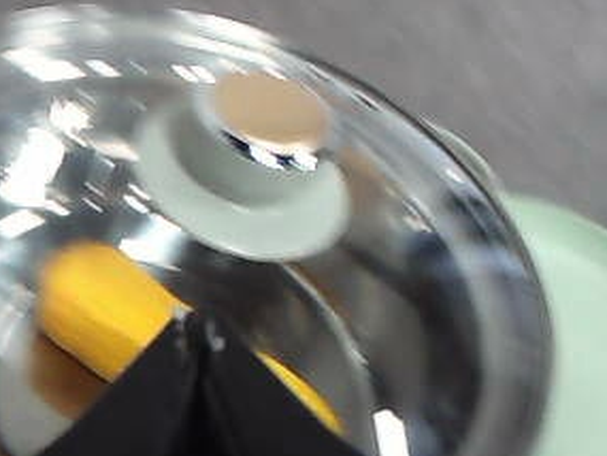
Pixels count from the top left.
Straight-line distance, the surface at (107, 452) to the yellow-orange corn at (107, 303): 25.8 centimetres.
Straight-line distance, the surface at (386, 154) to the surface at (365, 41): 31.6 centimetres.
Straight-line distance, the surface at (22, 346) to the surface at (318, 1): 45.1 centimetres.
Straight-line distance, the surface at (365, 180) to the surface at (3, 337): 15.8 centimetres.
